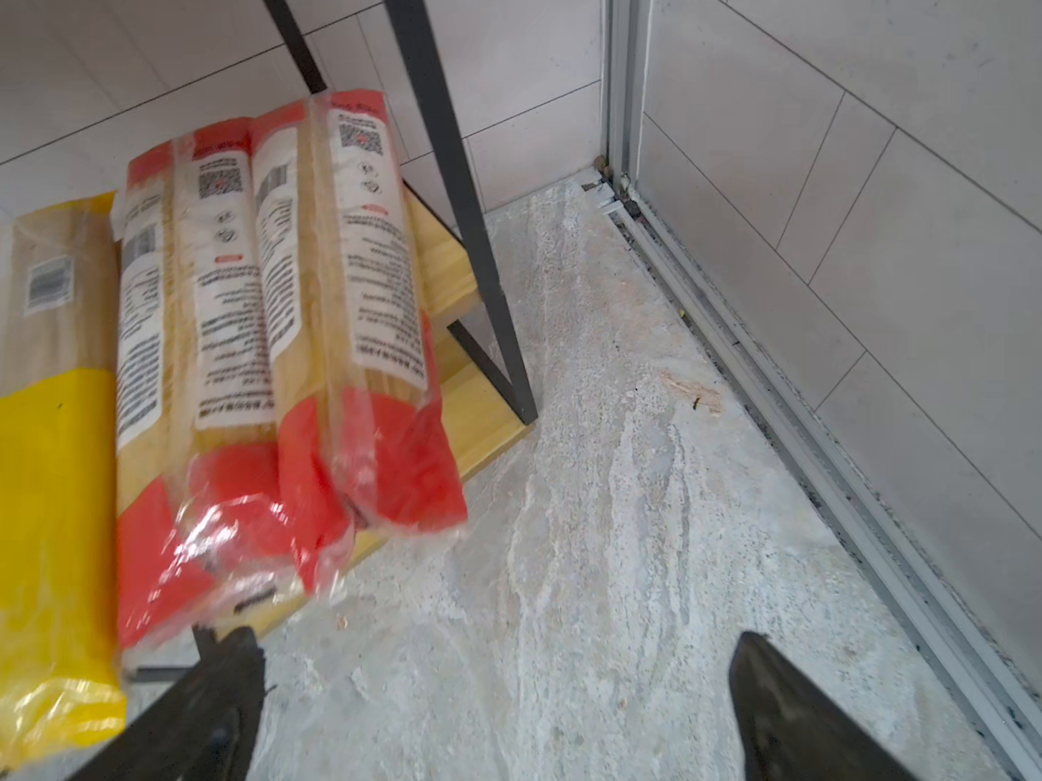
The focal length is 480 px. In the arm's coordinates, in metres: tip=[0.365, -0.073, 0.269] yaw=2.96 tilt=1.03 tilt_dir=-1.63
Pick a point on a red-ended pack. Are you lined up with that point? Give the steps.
Red-ended pack: at (394, 471)
Spot straight below the gripper: (582, 686)
Error right in the image ≈ -0.046 m
Error up in the image ≈ 0.053 m
Image right, in the arm's axes = (cos(yaw), sin(yaw)) = (cos(2.96), sin(2.96)) = (-0.984, 0.181)
Image up, in the arm's axes = (-sin(yaw), cos(yaw)) = (-0.181, -0.984)
Move = error right * image right + error up * image up = -0.046 * (-0.984, 0.181) + 0.053 * (-0.181, -0.984) = (0.036, -0.060) m
Goal = tip + move = (0.365, -0.073) + (0.036, -0.060) = (0.401, -0.133) m
Distance to move = sqrt(0.036^2 + (-0.060)^2) = 0.070 m
Lined up (within 0.02 m)? 0.070 >= 0.02, so no
